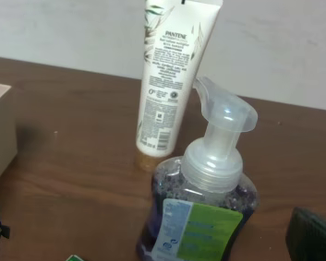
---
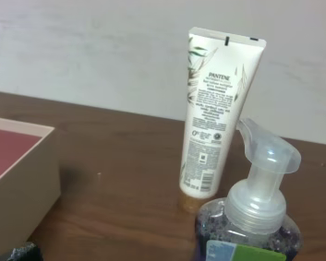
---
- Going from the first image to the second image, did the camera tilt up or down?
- Up.
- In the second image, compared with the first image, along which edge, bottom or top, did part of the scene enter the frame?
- Top.
